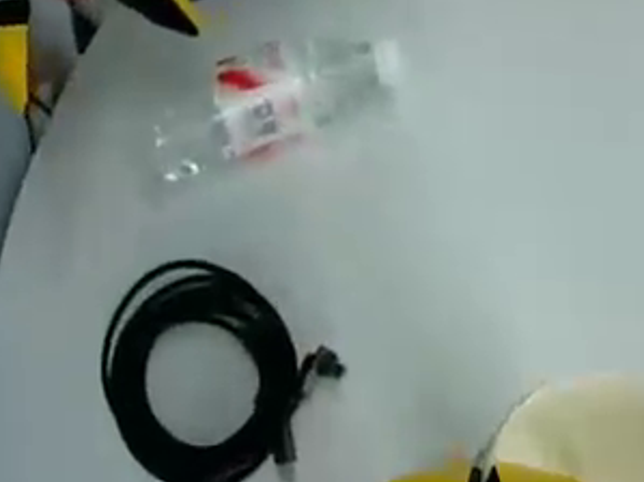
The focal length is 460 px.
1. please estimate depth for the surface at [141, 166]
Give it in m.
That's 0.306 m.
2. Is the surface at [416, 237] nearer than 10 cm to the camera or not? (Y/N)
N
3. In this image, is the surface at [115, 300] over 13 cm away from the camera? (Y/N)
Y
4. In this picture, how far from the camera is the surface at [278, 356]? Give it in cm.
20.8 cm.
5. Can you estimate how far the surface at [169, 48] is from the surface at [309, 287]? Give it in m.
Approximately 0.286 m.
